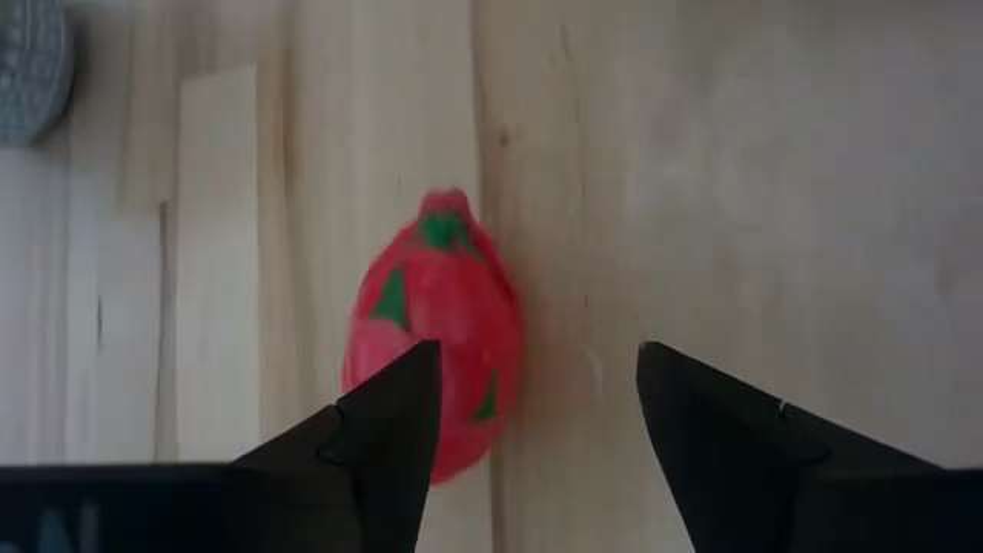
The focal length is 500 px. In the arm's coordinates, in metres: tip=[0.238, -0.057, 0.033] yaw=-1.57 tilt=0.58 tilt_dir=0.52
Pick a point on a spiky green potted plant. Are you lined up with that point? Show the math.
Spiky green potted plant: pixel (36, 31)
Going straight down, the gripper lands at: (573, 365)
Offset right in the image ≈ -0.228 m
Offset up in the image ≈ 0.143 m
Image right, in the arm's axes = (cos(yaw), sin(yaw)) = (cos(-1.57), sin(-1.57)) = (0.001, -1.000)
Image up, in the arm's axes = (-sin(yaw), cos(yaw)) = (1.000, 0.001)
Move = offset right * image right + offset up * image up = -0.228 * (0.001, -1.000) + 0.143 * (1.000, 0.001) = (0.143, 0.228) m
New position = tip + move = (0.238, -0.057) + (0.143, 0.228) = (0.381, 0.171) m
Length of the move = sqrt(0.143^2 + 0.228^2) = 0.269 m
Lined up (within 0.02 m)? 0.269 >= 0.02, so no
